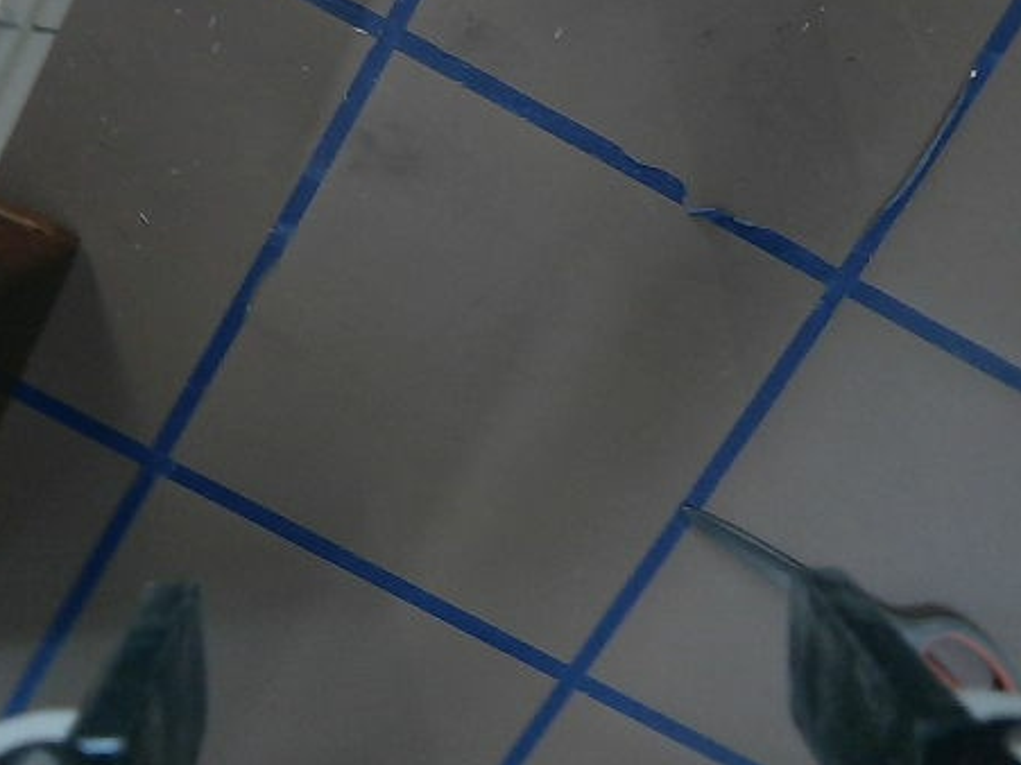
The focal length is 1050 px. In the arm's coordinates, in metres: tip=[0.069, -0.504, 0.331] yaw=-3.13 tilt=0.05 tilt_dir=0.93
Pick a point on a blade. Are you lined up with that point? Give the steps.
Blade: at (773, 564)
Spot straight below the gripper: (463, 254)
Gap right in the image ≈ 0.149 m
Gap up in the image ≈ -0.157 m
Image right, in the arm's axes = (cos(yaw), sin(yaw)) = (cos(-3.13), sin(-3.13)) = (-1.000, -0.012)
Image up, in the arm's axes = (-sin(yaw), cos(yaw)) = (0.012, -1.000)
Move = gap right × image right + gap up × image up = 0.149 × (-1.000, -0.012) + (-0.157) × (0.012, -1.000) = (-0.151, 0.155) m
New position = tip + move = (0.069, -0.504) + (-0.151, 0.155) = (-0.082, -0.349) m
Distance to move = √((-0.151)² + 0.155²) = 0.216 m
Lined up (within 0.02 m)? 0.216 ≥ 0.02, so no
